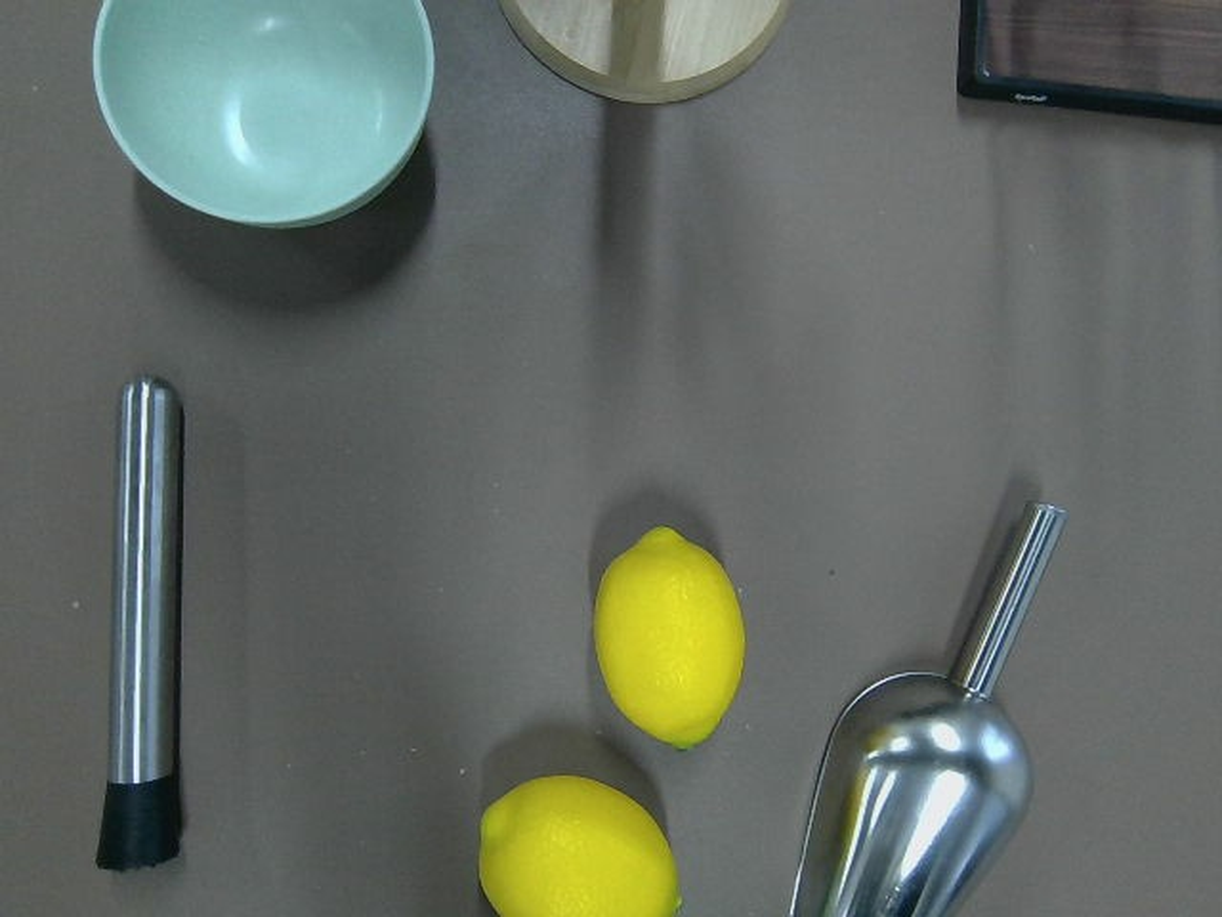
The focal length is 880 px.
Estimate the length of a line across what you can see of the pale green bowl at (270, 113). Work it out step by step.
Physical span ≈ 12.5 cm
Edges: (104, 113), (424, 113)
Apparent span = 424 - 104 = 320 px
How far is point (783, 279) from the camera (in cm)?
42.9
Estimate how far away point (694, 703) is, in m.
0.36
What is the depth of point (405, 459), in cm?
40.8
